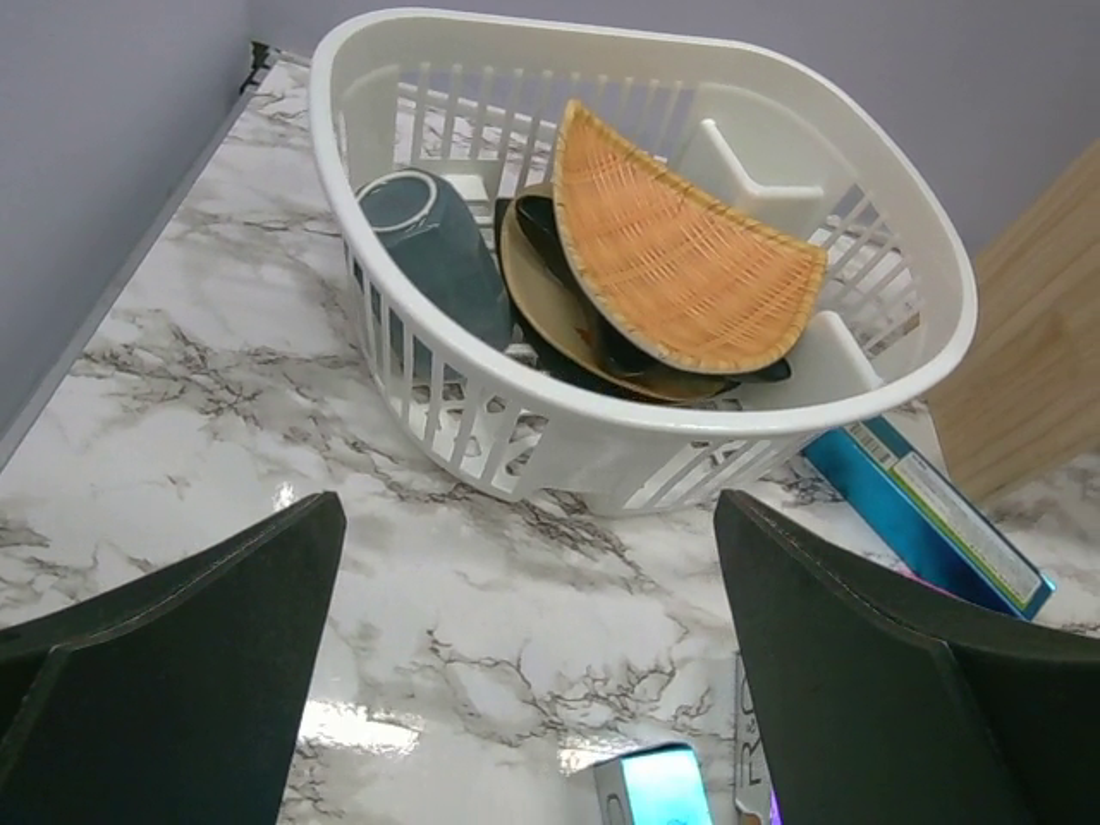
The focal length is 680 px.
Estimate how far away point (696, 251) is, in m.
0.510
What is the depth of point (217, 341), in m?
0.442
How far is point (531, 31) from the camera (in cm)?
44.5
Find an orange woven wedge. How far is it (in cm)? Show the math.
Position in the image: (708, 287)
Edge pixels: (553, 191), (796, 338)
Apparent size = √((796 - 553)² + (338 - 191)²) = 284 px
True size ≈ 19.1 cm
Depth = focal length · true size / apparent size = 680 · 19.1 / 284 = 45.7 cm
